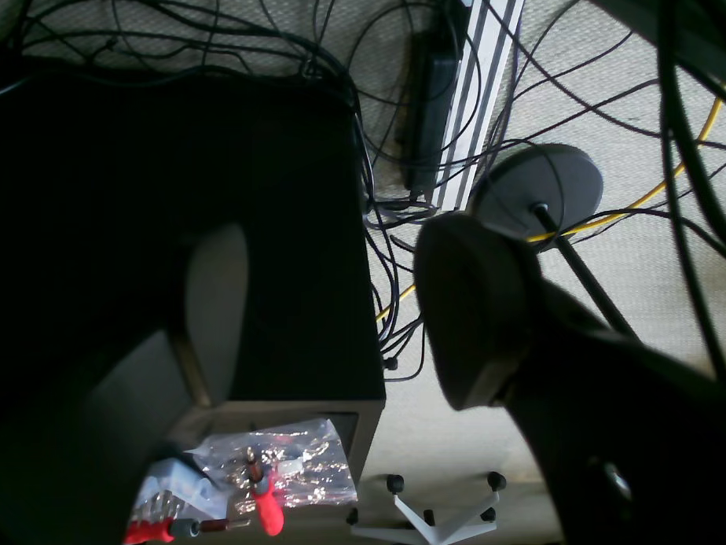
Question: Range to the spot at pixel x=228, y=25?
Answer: 21.6 in

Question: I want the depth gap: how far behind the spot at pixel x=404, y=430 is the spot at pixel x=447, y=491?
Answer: 13.8 in

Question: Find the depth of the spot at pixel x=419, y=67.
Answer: 22.5 in

